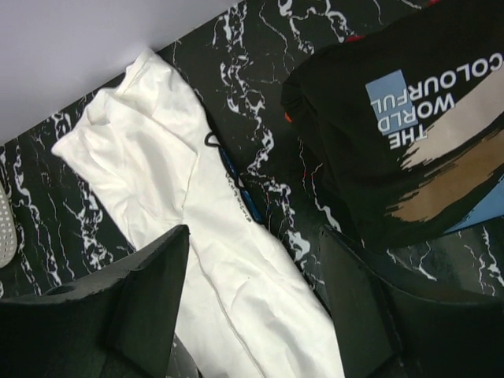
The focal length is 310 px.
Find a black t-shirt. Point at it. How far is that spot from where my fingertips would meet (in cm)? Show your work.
Where the fingertips would meet: at (251, 232), depth ≈ 14.9 cm
Black t-shirt: at (398, 108), depth ≈ 27.5 cm
Ahead = object depth - fingertip depth = 27.5 - 14.9 = 12.6 cm
Right of the fingertips ≈ 13.0 cm
Down from the fingertips ≈ -9.5 cm
Total distance = √(ahead² + right² + down²) = √(12.6² + 13.0² + (-9.5)²) = 20.4 cm
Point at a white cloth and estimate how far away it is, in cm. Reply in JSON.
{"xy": [253, 320], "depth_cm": 44.1}
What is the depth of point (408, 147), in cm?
27.9
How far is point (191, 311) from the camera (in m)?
0.469
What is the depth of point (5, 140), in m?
0.584
